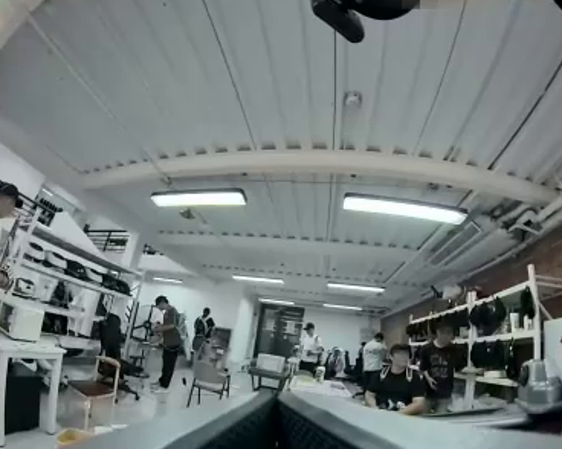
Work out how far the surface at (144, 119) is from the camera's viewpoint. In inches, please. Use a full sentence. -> The distance from the camera to the surface at (144, 119) is 79.9 in.
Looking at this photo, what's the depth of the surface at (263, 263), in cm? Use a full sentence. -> The surface at (263, 263) appears at a camera distance of 468.1 cm.
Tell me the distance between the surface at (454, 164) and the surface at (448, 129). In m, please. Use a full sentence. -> The direct distance between the surface at (454, 164) and the surface at (448, 129) works out to 0.426 m.
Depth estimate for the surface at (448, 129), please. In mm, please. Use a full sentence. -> The surface at (448, 129) sits 1708 mm from the camera.
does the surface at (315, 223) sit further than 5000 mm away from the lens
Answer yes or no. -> no
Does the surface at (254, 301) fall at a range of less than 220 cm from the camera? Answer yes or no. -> no
